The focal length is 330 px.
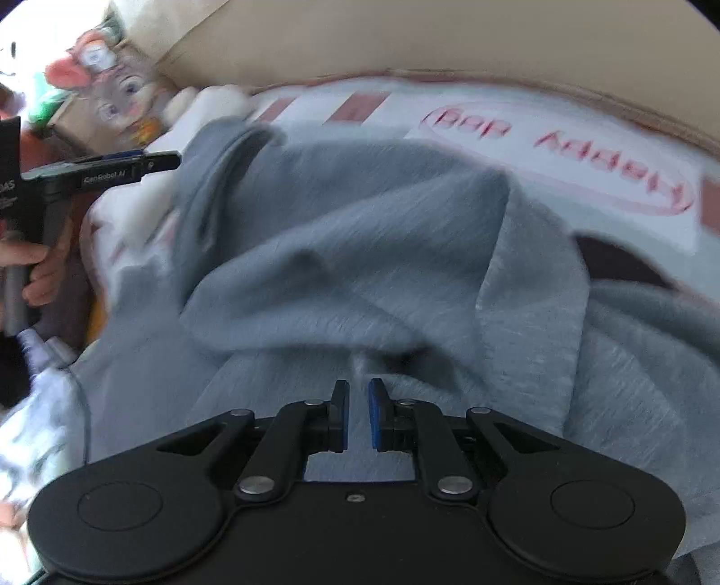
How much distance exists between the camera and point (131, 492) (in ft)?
0.156

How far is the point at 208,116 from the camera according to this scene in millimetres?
475

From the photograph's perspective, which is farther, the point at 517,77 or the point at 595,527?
the point at 517,77

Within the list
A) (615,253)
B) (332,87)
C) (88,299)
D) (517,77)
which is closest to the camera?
(615,253)

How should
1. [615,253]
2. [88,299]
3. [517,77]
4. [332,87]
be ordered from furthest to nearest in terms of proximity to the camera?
[88,299], [332,87], [517,77], [615,253]

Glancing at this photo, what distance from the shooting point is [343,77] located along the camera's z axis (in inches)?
16.54

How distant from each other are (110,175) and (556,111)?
1.318ft

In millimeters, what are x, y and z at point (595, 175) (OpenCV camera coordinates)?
(192, -115, 205)

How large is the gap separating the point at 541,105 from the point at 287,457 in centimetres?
35.8

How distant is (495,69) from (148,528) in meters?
0.447

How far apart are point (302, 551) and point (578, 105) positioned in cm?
37.9

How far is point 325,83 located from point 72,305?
0.689 meters

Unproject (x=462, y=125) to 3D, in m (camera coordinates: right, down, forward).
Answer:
(0.104, -0.190, 0.283)

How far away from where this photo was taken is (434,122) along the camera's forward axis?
11.76 inches

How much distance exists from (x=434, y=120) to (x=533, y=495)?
1.143 ft

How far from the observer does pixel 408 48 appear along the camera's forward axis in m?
0.325

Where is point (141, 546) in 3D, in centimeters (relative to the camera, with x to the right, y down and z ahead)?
(-3.4, 3.6, 3.6)

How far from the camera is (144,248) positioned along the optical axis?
505mm

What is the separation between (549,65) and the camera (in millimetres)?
236

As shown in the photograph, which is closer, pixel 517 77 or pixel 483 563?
pixel 483 563

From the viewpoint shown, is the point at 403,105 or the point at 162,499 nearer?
the point at 162,499

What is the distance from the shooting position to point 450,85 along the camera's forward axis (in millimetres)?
313

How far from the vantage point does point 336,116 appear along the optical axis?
0.375 m
